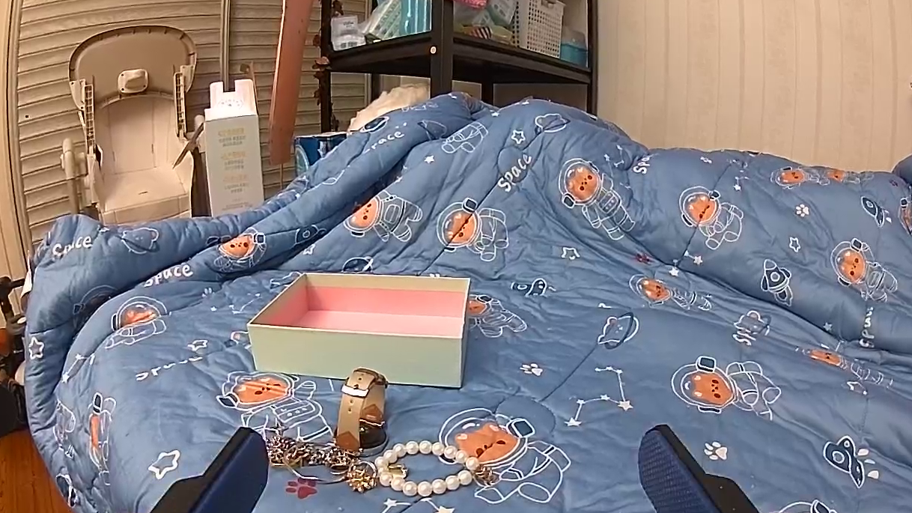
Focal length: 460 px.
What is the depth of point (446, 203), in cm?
67.0
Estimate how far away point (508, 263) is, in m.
0.66
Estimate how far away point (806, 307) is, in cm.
48.6
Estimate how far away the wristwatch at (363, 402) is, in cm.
33.0
